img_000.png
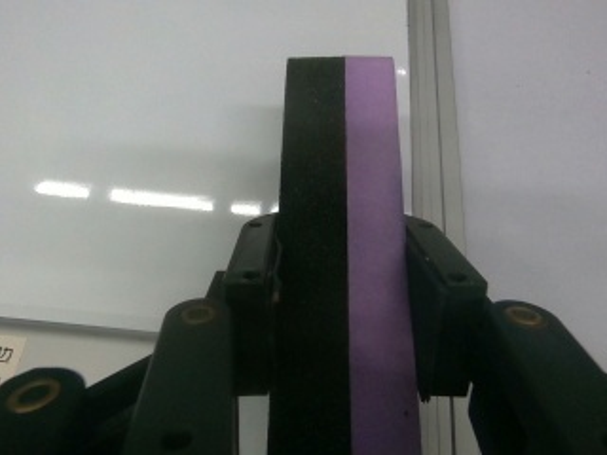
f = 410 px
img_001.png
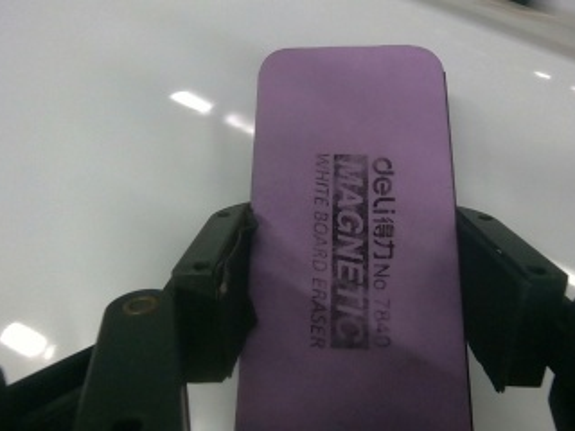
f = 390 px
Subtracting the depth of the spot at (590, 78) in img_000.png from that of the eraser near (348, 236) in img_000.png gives -9.0 cm.
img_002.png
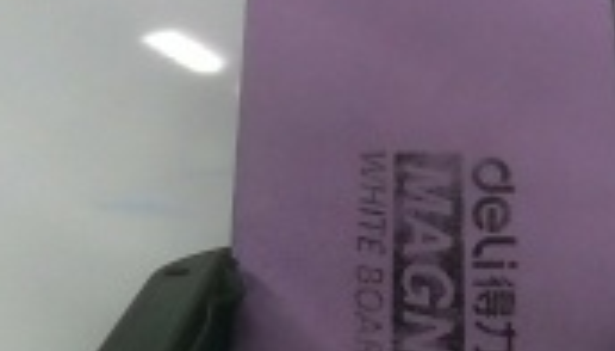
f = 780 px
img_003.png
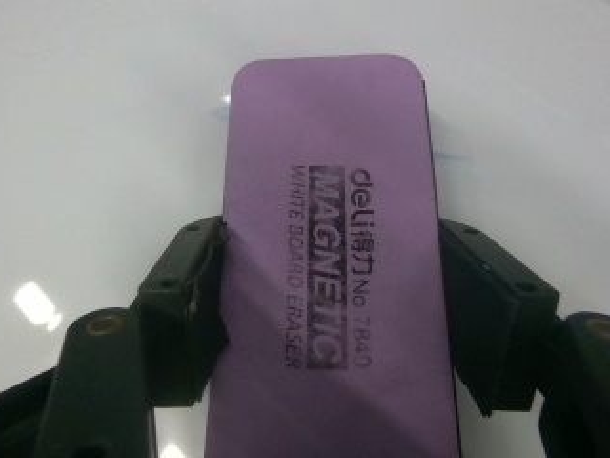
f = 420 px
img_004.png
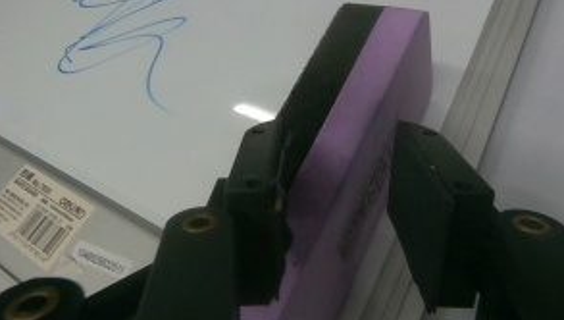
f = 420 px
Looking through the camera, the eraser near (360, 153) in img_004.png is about 9.8 cm away.
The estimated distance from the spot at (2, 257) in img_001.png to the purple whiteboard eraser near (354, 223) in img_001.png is 11.4 cm.
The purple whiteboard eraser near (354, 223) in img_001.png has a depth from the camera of 8.3 cm.
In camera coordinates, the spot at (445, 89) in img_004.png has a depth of 16.9 cm.
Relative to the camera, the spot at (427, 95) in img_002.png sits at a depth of 9.0 cm.
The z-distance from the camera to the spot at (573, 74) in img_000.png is 18.0 cm.
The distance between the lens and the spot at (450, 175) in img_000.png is 15.5 cm.
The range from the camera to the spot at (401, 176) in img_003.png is 8.7 cm.
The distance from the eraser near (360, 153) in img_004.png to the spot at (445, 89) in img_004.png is 9.1 cm.
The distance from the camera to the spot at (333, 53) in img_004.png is 11.9 cm.
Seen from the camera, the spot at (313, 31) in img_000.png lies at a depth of 17.9 cm.
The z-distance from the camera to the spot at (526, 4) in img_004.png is 17.5 cm.
